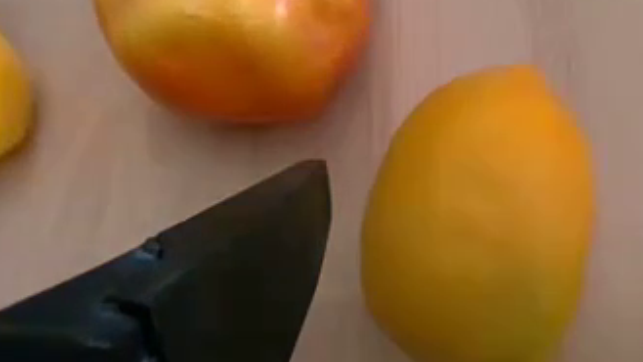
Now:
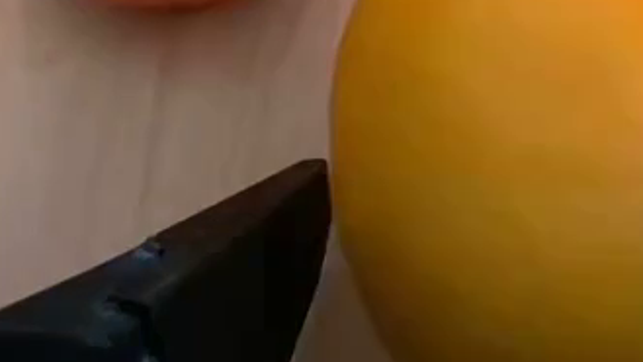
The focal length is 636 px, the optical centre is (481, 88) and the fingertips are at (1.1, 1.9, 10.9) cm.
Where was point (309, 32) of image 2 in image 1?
[351, 140]
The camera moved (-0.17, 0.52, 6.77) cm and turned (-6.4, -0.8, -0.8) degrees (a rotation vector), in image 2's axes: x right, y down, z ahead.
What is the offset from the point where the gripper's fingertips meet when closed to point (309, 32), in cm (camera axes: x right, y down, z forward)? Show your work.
In image 1: (351, 140)
Lens distortion: small
Corrected for the turn = (351, 140) rotated by (6.4, 0.8, 0.8) degrees = (360, 67)
Disparity in x = 360 - 309 = 51 px
Pixels from centre = 360 - 481 = -121 px
Depth = (focal length × move right - pixels from centre × move ahead) / disparity = (636 × (-0.17) - (-121) × 6.77) / 51 = (-108.12 - (-819.17)) / 51 = 711.05 / 51 = 13.9 cm
Right of the camera = (x - centre x) × depth / focal length = (309 - 481) × 13.9 / 636 = -3.8 cm
Down from the camera = (y - centre y) × depth / focal length = (32 - 88) × 13.9 / 636 = -1.2 cm
From the fingertips = (right, down, depth) - fingertips = (-3.8, -1.2, 13.9) - (1.1, 1.9, 10.9) = (-4.9, -3.1, 3.0) cm
Between the fingers? no
